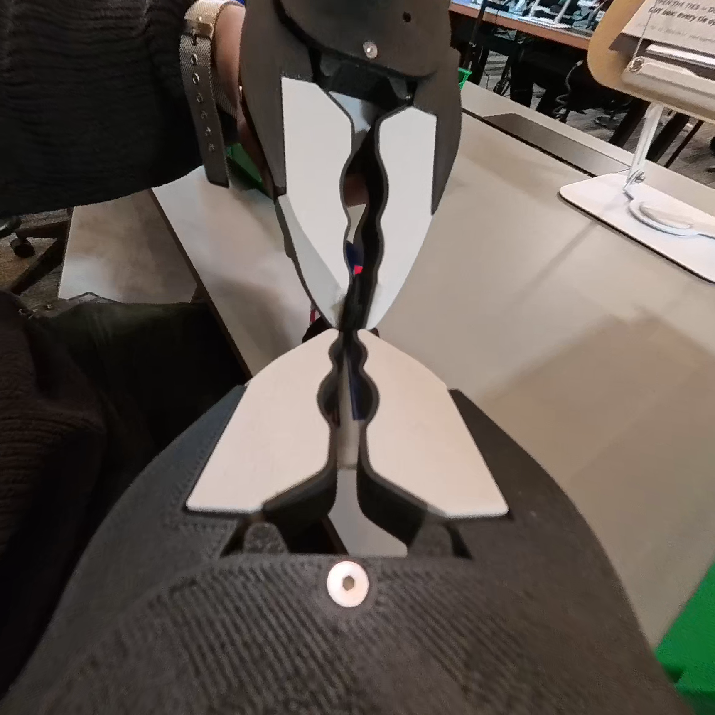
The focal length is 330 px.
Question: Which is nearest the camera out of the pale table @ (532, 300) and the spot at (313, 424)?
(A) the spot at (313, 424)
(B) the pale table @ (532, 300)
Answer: A

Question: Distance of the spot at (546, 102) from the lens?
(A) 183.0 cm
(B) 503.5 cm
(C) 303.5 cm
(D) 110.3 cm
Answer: A

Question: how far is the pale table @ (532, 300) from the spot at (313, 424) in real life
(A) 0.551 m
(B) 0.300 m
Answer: B

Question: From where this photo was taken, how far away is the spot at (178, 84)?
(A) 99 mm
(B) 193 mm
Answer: B

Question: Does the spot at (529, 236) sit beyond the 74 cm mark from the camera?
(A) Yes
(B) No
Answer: B

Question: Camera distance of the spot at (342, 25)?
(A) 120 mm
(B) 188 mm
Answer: A

